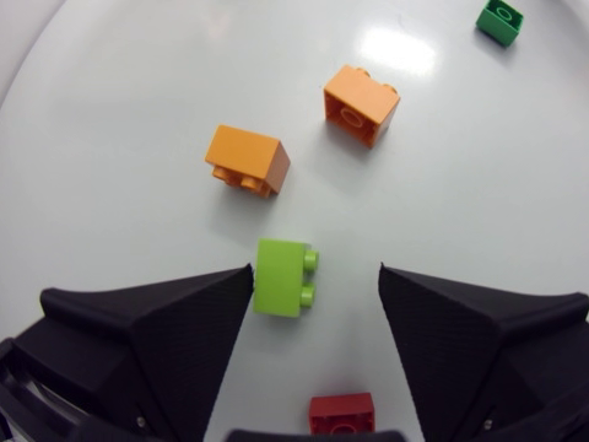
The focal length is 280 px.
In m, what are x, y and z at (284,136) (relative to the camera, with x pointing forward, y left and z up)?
(0.150, 0.006, 0.047)

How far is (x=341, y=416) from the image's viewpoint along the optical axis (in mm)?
116

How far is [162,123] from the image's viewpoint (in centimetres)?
16.4

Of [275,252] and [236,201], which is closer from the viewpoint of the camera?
[275,252]

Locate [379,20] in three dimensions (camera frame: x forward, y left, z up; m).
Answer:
(0.150, -0.058, 0.139)

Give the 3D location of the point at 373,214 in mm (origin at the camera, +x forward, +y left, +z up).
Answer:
(139, -41, 3)

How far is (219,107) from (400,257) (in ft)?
0.451

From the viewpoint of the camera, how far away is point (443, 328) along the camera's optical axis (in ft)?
0.193

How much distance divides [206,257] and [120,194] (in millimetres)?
80

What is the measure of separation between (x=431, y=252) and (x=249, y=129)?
0.122 m

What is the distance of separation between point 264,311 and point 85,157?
18.8cm

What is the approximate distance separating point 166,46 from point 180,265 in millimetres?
169

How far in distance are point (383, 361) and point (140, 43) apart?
0.297 meters

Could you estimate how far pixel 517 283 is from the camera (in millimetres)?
122

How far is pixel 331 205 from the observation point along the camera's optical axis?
143mm

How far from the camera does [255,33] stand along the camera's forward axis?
16.2 centimetres

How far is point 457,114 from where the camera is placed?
13.7 centimetres

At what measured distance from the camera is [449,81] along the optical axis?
0.140 metres

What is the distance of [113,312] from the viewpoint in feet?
0.149

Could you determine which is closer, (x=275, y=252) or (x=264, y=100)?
(x=275, y=252)
